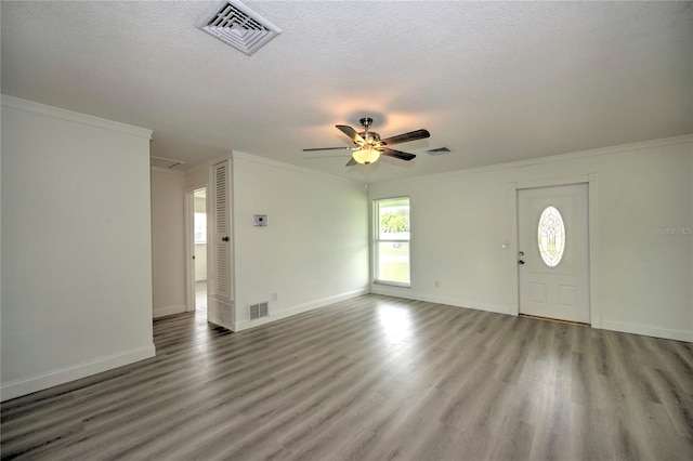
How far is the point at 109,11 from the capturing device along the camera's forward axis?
155 cm

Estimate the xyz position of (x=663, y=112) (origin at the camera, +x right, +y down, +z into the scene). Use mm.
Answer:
(3180, -1191, 2891)

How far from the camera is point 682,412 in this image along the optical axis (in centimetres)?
222

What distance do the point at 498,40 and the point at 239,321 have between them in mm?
4288

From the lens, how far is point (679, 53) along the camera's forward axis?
1935 millimetres

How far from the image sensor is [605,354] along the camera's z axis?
3.27 m

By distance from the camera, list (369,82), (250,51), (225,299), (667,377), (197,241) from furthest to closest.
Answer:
(197,241)
(225,299)
(667,377)
(369,82)
(250,51)

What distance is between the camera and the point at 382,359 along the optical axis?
10.5 feet

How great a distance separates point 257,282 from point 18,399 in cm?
253

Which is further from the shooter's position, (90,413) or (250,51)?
(90,413)

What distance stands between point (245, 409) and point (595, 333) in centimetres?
449

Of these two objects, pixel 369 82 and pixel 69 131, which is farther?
pixel 69 131

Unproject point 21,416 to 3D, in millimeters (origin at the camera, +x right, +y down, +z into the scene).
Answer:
(-2567, 1465, 2271)

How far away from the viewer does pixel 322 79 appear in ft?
7.22

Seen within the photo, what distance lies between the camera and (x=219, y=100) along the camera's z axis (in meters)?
2.55

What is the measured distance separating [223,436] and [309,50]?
2.68 meters

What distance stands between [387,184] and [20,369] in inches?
231

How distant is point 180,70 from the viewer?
6.86 ft

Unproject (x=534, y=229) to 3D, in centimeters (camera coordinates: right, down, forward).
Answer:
(308, -1, 472)

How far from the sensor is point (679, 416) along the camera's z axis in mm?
2182

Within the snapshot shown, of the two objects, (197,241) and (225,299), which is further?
(197,241)

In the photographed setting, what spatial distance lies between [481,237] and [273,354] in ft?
13.0

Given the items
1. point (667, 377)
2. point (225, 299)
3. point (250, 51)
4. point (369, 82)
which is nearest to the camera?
point (250, 51)
